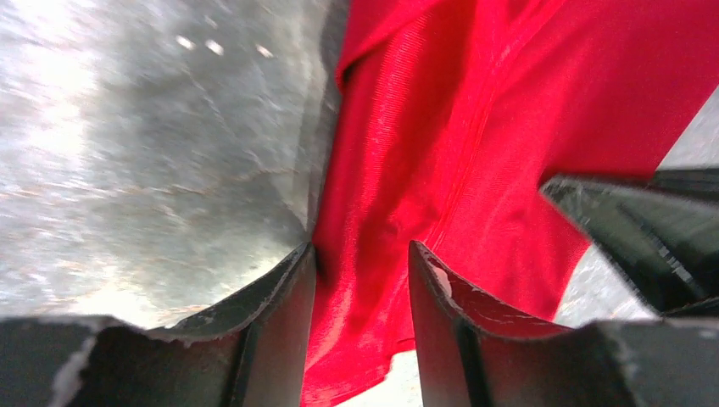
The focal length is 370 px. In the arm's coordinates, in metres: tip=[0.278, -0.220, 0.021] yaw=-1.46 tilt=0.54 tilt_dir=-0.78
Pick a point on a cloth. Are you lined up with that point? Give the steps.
Cloth: at (508, 92)
Going straight down, the gripper lands at: (358, 248)
Error right in the picture: about 0.073 m
Error up in the picture: about 0.053 m
Picture right, in the arm's axes = (cos(yaw), sin(yaw)) = (cos(-1.46), sin(-1.46)) = (0.111, -0.994)
Picture up, in the arm's axes = (-sin(yaw), cos(yaw)) = (0.994, 0.111)
Move = error right * picture right + error up * picture up = 0.073 * (0.111, -0.994) + 0.053 * (0.994, 0.111) = (0.061, -0.067) m
New position = tip + move = (0.278, -0.220) + (0.061, -0.067) = (0.339, -0.287) m
Length of the move = sqrt(0.061^2 + (-0.067)^2) = 0.091 m
Lined up (within 0.02 m)? 0.091 >= 0.02, so no
